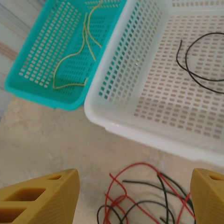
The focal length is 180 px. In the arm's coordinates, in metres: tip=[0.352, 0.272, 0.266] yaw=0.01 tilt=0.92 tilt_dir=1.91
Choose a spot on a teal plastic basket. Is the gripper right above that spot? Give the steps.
Teal plastic basket: at (42, 95)
Going straight down, the gripper lands at: (192, 182)
Offset right in the picture: about -0.277 m
Offset up in the picture: about 0.169 m
Picture right, in the arm's axes = (cos(yaw), sin(yaw)) = (cos(0.01), sin(0.01)) = (1.000, 0.010)
Picture up, in the arm's axes = (-sin(yaw), cos(yaw)) = (-0.010, 1.000)
Move = offset right * picture right + offset up * picture up = -0.277 * (1.000, 0.010) + 0.169 * (-0.010, 1.000) = (-0.279, 0.166) m
New position = tip + move = (0.352, 0.272) + (-0.279, 0.166) = (0.073, 0.438) m
Length of the move = sqrt((-0.279)^2 + 0.166^2) = 0.325 m
Lined up (within 0.02 m)? 0.325 >= 0.02, so no
